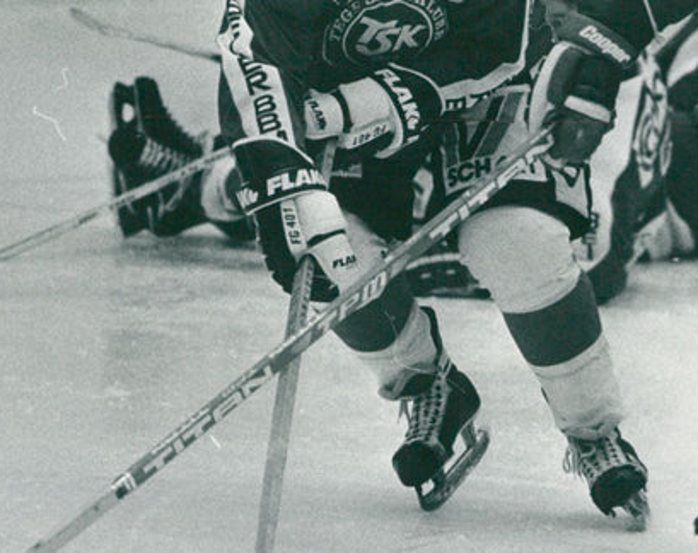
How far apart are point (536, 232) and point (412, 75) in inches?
11.8

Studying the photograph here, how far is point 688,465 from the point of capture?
4782 millimetres

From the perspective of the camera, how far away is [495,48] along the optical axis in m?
4.39

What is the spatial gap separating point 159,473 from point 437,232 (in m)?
0.35

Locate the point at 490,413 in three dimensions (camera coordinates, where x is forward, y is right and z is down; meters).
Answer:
(4.49, 0.13, 0.13)

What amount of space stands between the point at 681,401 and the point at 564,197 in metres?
0.31

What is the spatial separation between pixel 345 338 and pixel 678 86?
29.9 inches

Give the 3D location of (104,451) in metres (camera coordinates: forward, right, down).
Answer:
(4.62, -0.23, 0.17)

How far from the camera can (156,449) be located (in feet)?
14.9

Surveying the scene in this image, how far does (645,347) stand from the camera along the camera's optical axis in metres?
4.82

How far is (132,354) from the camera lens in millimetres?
4666

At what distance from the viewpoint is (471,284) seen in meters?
4.86

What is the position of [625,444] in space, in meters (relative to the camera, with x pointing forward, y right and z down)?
(4.53, 0.26, 0.16)

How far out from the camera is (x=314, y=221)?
4446 mm

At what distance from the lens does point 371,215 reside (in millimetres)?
4742

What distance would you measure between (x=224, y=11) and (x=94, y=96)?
1.10 ft

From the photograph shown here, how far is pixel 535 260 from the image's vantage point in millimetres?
4538

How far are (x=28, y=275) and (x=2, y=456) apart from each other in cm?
25
